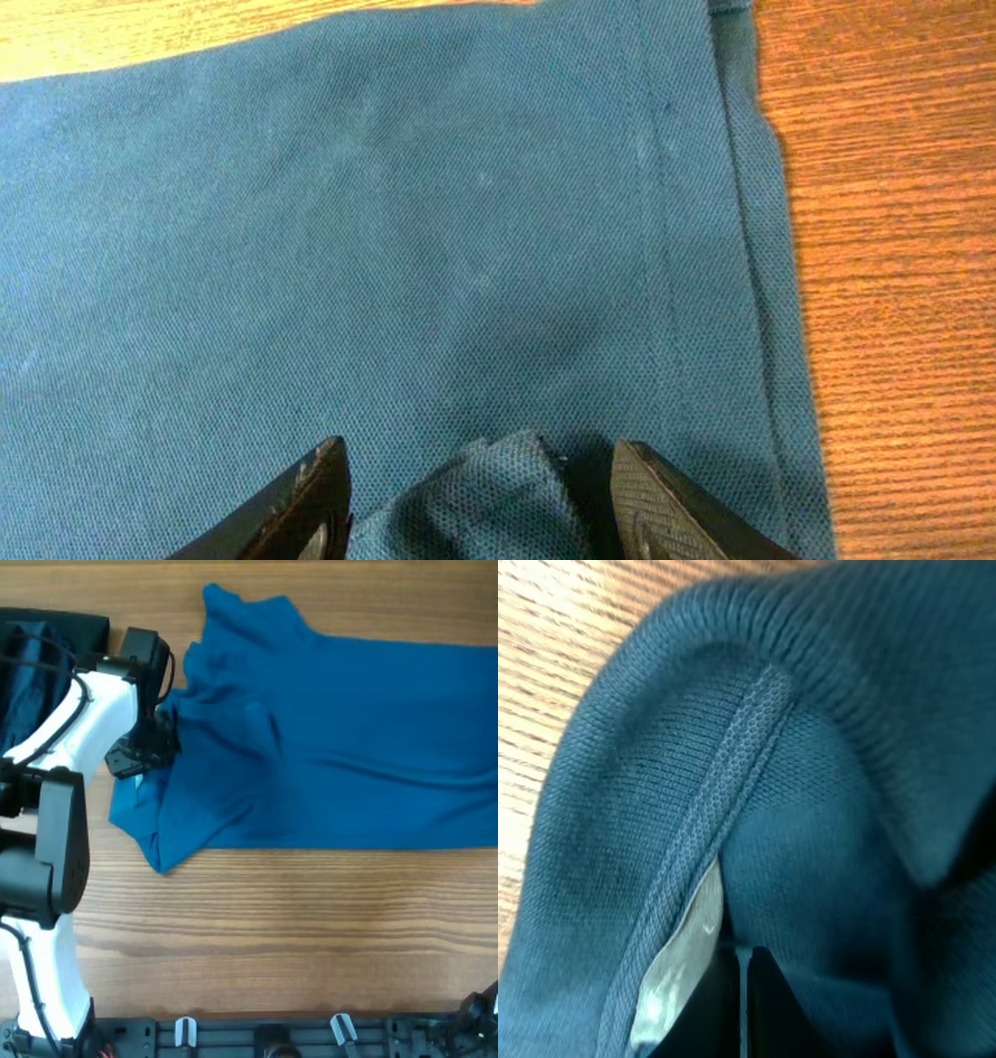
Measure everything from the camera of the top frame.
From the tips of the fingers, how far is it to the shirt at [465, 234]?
Looks like 6.3 centimeters.
